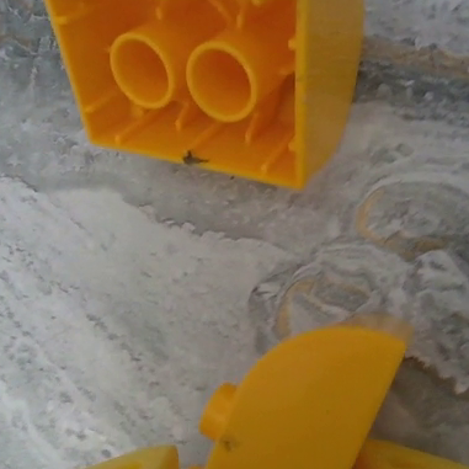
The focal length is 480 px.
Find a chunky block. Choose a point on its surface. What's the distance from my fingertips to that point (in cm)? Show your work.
Where the fingertips would meet: pixel (264, 464), depth ≈ 9.3 cm
Chunky block: pixel (230, 79), depth ≈ 8.1 cm
Ahead = object depth - fingertip depth = 8.1 - 9.3 = -1.2 cm
Right of the fingertips ≈ -0.6 cm
Down from the fingertips ≈ -7.0 cm
Total distance = √(ahead² + right² + down²) = √((-1.2)² + (-0.6)² + (-7.0)²) = 7.1 cm
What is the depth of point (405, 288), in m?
0.092
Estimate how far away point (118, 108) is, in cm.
9.7
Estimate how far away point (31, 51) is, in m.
0.126
